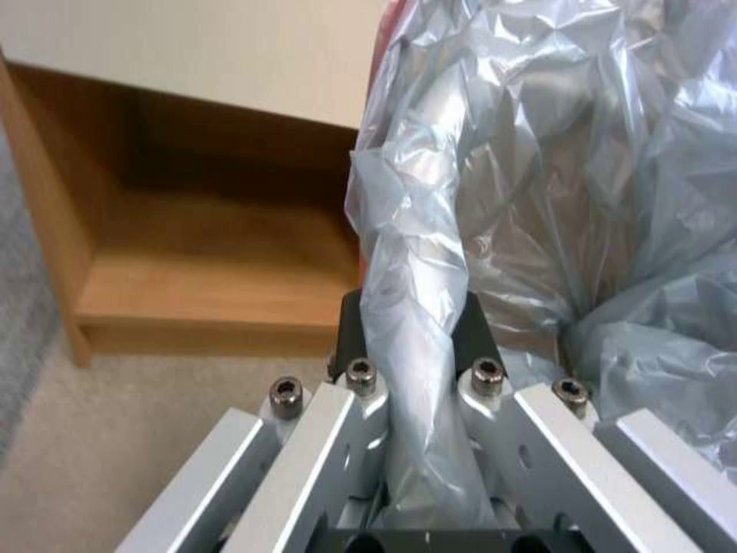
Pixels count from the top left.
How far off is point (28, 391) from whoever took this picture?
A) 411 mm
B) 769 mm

A

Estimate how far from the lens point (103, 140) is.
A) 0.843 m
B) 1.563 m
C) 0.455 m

C

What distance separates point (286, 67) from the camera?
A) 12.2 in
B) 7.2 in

A

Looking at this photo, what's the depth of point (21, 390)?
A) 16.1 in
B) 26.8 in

A

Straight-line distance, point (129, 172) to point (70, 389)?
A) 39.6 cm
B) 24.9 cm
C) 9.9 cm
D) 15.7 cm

B

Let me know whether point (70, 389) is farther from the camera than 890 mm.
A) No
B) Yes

A

